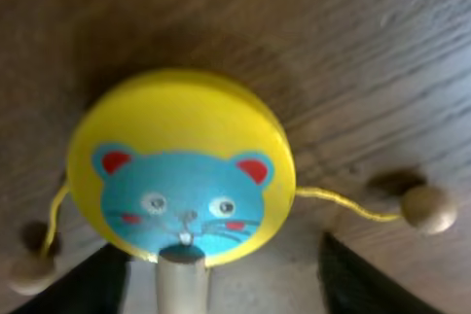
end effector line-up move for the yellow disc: left by 8 mm / up by 40 mm
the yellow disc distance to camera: 65 mm
